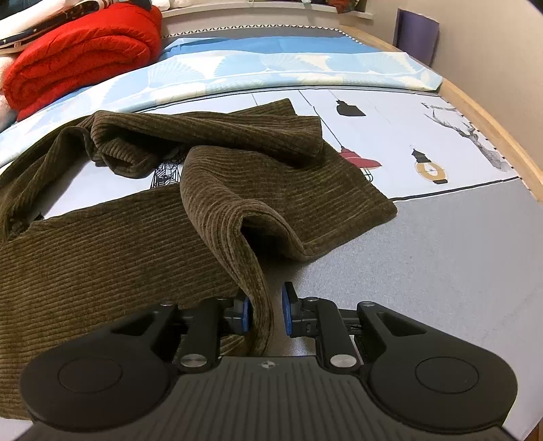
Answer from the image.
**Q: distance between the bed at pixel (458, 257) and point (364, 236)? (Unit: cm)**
11.8 cm

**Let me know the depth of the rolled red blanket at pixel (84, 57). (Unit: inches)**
Close to 17.6 in.

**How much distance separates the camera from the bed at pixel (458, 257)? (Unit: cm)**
Looks like 22.1 cm.

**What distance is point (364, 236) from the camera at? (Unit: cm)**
23.9 cm.

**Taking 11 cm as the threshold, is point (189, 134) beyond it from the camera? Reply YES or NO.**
YES.

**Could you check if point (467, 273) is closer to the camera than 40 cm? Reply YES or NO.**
YES.

